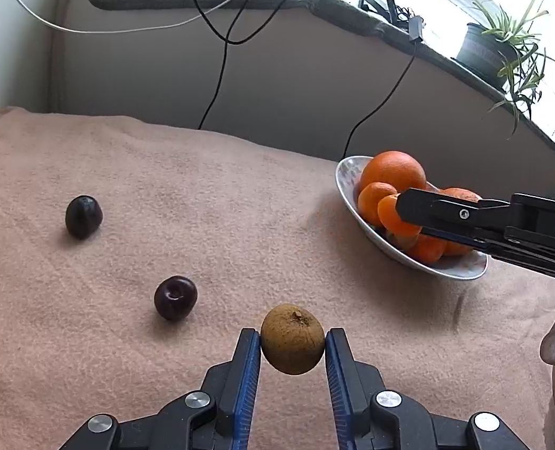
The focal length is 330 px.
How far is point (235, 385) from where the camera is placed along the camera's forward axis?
0.262ft

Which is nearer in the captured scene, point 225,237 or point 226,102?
point 225,237

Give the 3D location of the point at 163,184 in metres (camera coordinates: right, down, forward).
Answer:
(-0.093, -0.034, 0.255)

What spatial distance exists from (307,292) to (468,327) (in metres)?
0.153

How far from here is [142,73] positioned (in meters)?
0.408

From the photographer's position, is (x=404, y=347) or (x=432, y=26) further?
(x=432, y=26)

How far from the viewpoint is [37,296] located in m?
0.145

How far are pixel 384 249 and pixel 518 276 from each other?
0.259m

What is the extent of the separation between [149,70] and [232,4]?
0.149m

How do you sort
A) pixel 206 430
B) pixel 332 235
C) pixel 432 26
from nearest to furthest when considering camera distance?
pixel 206 430 < pixel 332 235 < pixel 432 26

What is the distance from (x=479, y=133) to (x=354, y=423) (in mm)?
671

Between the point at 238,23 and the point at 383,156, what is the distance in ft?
0.908

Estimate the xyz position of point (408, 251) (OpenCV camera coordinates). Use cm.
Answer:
(11.2, 2.1, 26.3)

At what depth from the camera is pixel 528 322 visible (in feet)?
0.890

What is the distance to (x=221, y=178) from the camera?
0.282 m

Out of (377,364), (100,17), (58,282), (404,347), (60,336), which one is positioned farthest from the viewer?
(100,17)

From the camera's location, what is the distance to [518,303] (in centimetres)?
29.5

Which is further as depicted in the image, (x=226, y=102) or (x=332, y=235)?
(x=226, y=102)

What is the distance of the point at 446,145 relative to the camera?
0.565m

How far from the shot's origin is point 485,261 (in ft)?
0.893

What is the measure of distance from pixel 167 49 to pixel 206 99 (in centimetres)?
9.9

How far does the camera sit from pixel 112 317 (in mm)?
157

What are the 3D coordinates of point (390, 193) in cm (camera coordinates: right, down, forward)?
(9.2, -2.7, 25.6)
